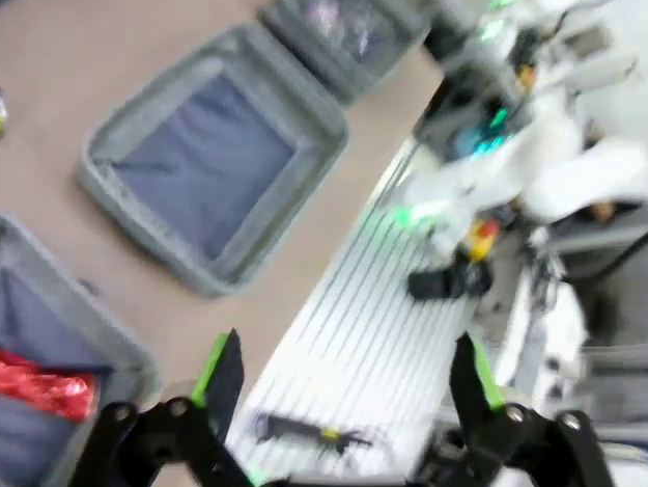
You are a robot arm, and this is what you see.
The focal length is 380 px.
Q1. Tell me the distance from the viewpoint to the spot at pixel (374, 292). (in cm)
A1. Looks like 77.1 centimeters.

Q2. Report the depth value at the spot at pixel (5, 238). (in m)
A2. Roughly 0.273 meters.

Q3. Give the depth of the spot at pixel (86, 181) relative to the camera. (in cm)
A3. Looks like 30.8 centimeters.

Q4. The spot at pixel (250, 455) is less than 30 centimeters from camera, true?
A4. no

